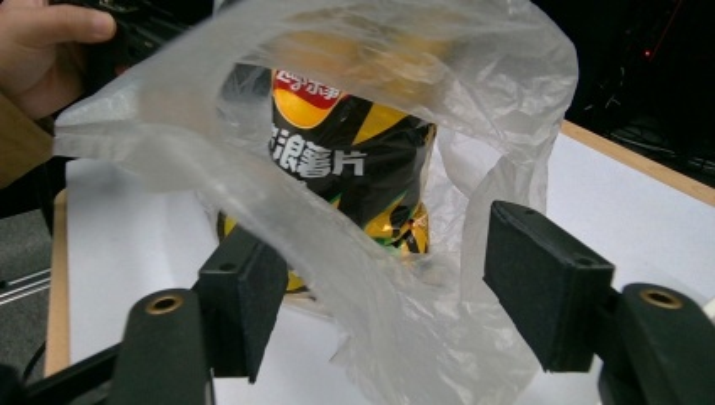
Can you measure pixel (638,159) to pixel (363,220)? Report lengths in mm.
=> 386 mm
Please tell me the depth of pixel (166,203) as seen from the camera. Report lengths in mm.
=> 346 mm
Measured from the camera, is pixel (638,159) farther than pixel (157,264)? (Y/N)
=> Y
From the camera, how far is pixel (400,243)? Report lengths in mm.
=> 256 mm
What's the difference between how far pixel (22,350) is and how far pixel (565,142) is from the camera? Report lengths in mm.
=> 534 mm
What's the distance to pixel (363,220) from the camera position? Report lengths in mm.
=> 231 mm
